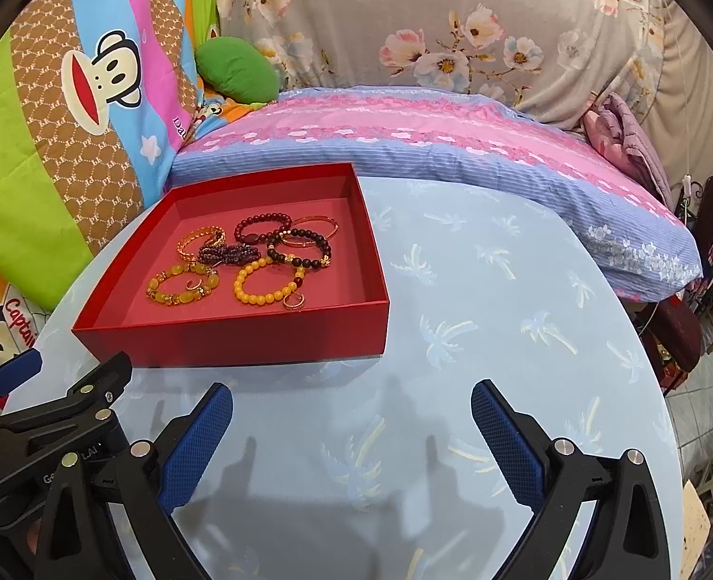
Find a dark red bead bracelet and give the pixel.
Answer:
(262, 226)

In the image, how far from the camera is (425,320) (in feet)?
0.710

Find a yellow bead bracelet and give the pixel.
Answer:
[260, 281]

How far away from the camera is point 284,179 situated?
1.094 feet

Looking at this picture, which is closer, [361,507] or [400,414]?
[361,507]

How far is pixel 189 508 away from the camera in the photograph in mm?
115

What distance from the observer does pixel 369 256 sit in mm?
219

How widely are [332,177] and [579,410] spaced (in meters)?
0.344

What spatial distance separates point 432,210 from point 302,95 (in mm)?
888

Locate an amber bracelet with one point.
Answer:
(181, 284)

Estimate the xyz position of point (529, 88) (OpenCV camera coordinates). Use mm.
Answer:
(696, -820, 829)

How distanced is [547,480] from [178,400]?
208mm

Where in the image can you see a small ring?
[295,301]

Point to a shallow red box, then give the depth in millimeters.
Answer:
[236,338], 165 millimeters

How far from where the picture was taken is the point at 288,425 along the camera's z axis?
0.159 meters

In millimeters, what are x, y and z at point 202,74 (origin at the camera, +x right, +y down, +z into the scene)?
(-459, -659, 624)

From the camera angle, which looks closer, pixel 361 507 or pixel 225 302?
pixel 361 507

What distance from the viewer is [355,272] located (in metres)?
0.254

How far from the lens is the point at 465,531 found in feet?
0.360

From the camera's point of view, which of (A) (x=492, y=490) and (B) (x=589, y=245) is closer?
(A) (x=492, y=490)

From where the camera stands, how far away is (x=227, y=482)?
0.131 m

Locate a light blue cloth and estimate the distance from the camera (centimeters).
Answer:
[493, 327], 21.0 centimeters

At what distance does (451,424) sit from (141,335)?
204mm
